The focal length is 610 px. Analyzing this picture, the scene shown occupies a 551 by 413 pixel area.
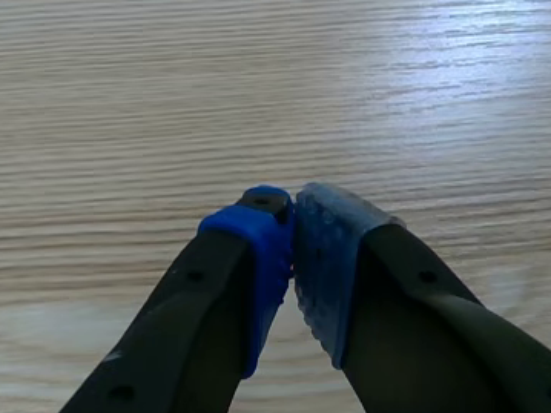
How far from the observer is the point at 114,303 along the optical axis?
0.493 feet

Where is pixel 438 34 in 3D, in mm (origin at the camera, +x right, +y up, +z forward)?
(46, 49, 173)

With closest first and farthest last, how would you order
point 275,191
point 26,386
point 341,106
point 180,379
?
point 180,379
point 275,191
point 26,386
point 341,106

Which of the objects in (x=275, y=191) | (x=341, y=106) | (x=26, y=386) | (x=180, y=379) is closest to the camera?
(x=180, y=379)

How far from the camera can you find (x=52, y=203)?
15.4 cm

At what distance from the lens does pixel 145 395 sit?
6.6 cm

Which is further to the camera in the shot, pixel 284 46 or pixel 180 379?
pixel 284 46

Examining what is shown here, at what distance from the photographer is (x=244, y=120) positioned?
0.535 feet

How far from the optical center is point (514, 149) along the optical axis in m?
0.167

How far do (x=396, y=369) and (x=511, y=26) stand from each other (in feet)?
0.400

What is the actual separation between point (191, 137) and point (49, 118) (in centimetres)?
3.9

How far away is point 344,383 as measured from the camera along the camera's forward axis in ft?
0.492

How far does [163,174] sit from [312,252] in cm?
5.6

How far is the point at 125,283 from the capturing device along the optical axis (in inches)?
5.97

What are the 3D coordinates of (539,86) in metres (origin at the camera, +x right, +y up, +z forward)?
(0.074, 0.034, 0.171)

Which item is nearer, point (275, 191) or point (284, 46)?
point (275, 191)

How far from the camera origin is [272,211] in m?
0.113

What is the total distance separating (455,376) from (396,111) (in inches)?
3.98

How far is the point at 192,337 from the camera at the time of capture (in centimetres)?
7.7

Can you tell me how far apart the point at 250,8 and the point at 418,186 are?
0.225ft

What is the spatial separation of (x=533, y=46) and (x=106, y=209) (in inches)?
5.03

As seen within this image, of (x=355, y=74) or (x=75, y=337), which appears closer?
(x=75, y=337)

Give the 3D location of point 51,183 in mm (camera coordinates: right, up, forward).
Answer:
(-59, 6, 156)
